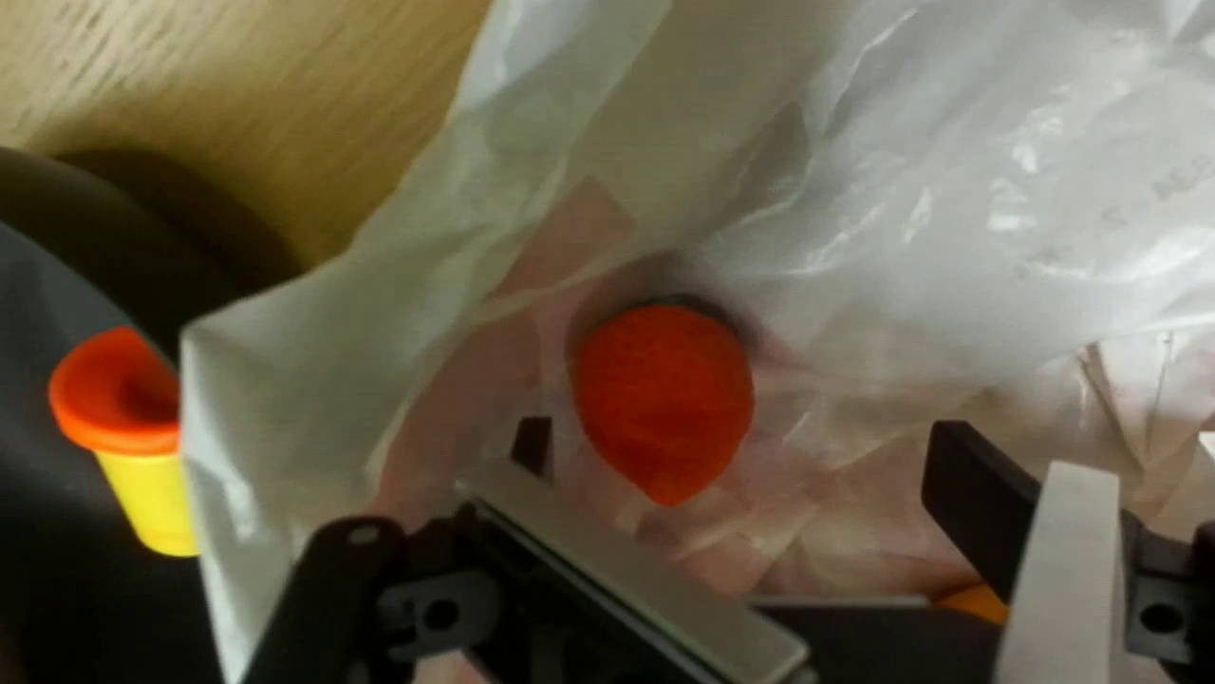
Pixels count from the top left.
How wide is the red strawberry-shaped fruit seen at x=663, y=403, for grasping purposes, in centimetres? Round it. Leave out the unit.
4
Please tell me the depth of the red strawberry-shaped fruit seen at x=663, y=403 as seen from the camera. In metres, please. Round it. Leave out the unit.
0.16
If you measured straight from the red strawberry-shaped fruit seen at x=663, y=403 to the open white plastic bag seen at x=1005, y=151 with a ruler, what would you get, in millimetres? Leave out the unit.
92
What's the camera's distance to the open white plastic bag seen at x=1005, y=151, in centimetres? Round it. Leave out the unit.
15
